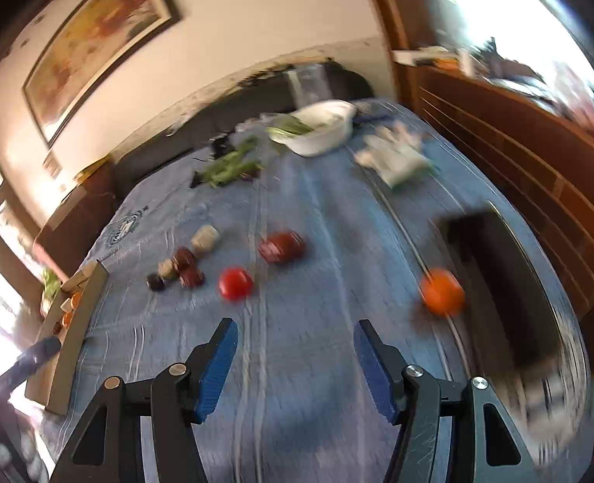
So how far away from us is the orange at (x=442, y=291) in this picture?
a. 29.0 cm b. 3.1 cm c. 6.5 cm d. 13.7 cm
d

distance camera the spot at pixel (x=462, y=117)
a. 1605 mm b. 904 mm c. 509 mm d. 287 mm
c

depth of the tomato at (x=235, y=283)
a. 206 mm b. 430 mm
a

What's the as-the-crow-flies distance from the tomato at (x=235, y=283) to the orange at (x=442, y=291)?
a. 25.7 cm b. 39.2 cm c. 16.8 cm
c

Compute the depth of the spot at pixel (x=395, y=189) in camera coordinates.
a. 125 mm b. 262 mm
b

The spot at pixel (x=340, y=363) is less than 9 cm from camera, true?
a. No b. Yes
a

